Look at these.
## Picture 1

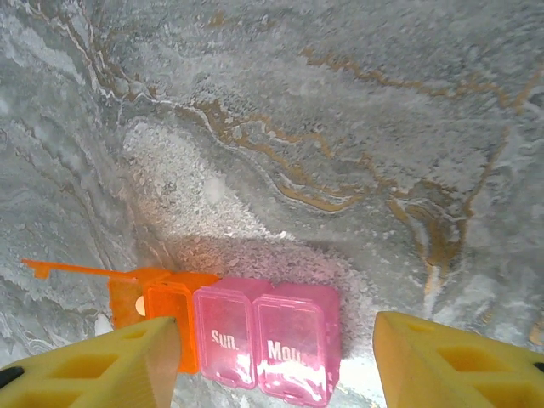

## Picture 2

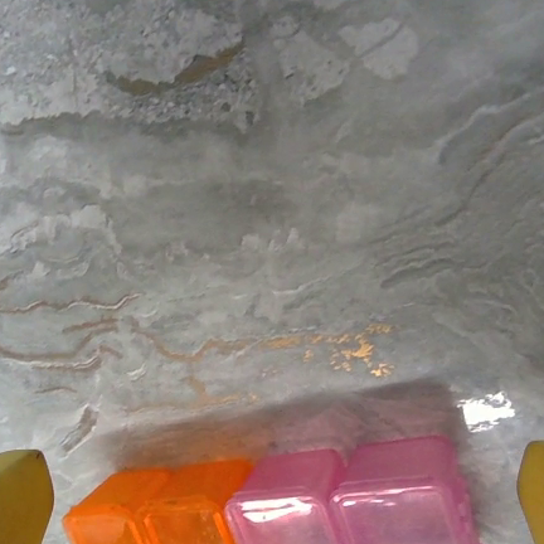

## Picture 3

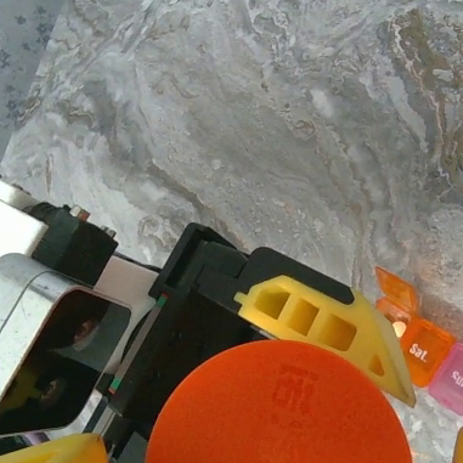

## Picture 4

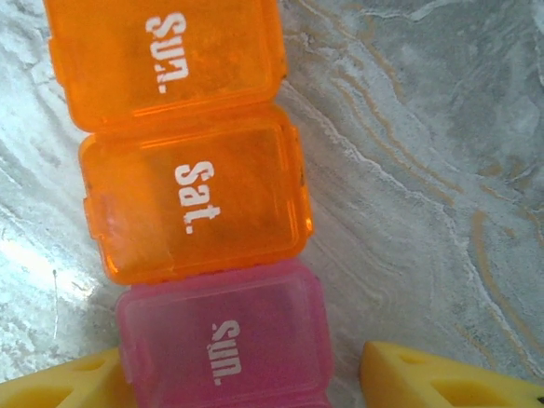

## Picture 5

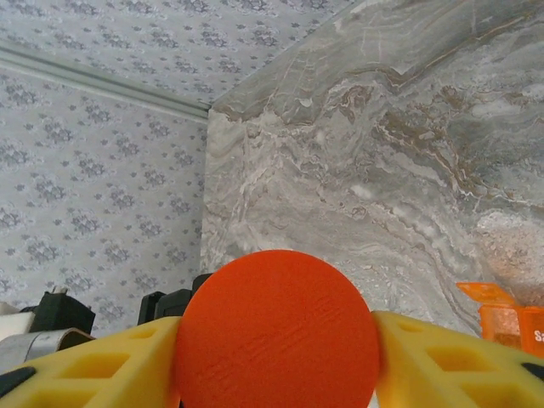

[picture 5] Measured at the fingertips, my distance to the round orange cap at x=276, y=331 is 1.6 cm.
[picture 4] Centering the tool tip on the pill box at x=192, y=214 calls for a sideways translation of 1.2 cm to the left.
